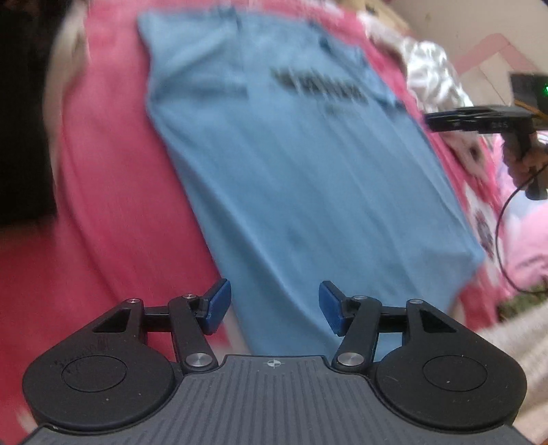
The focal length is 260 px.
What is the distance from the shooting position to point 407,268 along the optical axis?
259mm

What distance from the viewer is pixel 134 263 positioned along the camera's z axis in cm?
15.4

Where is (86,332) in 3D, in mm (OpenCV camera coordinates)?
(-61, 34, 61)

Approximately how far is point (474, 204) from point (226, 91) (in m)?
0.59

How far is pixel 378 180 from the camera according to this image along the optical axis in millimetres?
291

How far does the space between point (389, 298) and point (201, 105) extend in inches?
10.32

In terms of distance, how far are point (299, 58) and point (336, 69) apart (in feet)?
0.26

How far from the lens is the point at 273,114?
0.25 m

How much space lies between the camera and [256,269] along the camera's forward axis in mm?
186

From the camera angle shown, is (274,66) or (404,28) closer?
(274,66)

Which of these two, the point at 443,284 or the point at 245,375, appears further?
the point at 443,284

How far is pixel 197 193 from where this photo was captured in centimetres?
18.8

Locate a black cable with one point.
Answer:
(496, 236)

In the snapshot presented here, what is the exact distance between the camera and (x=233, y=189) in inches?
7.93

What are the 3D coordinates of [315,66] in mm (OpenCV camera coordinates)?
(62, -247, 340)

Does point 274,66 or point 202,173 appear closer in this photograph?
point 202,173

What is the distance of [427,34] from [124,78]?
1.85 metres

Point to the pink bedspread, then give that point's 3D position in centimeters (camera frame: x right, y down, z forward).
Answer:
[113,205], at (-11.7, -1.5, 15.9)

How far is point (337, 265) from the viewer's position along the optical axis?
22.0 cm

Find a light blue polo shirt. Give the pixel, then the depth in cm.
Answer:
(301, 164), 24.5 cm
